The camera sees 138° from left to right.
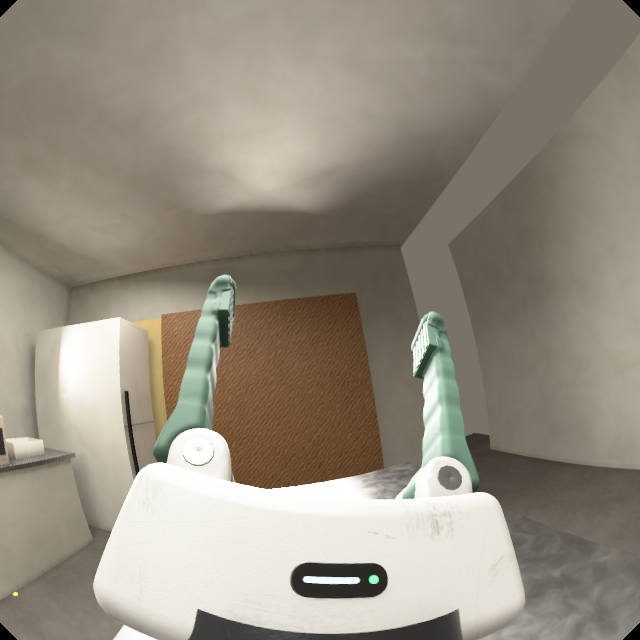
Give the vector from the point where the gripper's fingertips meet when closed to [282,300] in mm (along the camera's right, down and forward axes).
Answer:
(-407, -205, 2643)

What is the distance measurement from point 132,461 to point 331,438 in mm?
1960

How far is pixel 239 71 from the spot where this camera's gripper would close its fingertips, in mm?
1647

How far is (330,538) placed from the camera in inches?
1.63

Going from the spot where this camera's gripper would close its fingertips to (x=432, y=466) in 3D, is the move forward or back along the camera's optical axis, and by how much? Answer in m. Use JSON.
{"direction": "back", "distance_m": 0.106}

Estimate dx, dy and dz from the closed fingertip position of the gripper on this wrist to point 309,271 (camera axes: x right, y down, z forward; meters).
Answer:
(-0.130, -0.571, 2.940)

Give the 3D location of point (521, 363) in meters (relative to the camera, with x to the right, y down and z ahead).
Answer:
(2.250, 0.486, 2.346)

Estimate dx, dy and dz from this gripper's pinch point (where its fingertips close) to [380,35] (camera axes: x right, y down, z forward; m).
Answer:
(0.320, -1.529, 0.631)

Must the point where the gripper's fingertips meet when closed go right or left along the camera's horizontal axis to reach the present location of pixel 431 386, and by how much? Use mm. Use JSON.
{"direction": "right", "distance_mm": 51}

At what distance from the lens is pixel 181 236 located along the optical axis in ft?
7.93

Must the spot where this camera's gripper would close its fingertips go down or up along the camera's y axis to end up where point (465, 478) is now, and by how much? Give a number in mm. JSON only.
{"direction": "down", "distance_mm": 55}

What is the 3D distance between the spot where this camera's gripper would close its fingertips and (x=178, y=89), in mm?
1740

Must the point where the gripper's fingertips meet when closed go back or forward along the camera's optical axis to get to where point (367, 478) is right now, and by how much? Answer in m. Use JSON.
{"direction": "forward", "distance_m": 0.932}

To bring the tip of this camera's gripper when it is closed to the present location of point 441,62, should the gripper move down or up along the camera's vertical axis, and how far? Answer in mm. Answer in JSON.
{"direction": "up", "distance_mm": 1558}

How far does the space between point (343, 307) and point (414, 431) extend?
1663mm

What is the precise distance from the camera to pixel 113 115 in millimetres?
927

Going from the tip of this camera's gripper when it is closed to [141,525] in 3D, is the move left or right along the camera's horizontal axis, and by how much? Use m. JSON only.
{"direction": "left", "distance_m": 0.042}

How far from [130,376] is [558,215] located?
4.30 m

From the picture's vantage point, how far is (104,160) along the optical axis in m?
1.22

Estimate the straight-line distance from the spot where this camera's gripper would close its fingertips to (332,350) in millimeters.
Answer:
2590
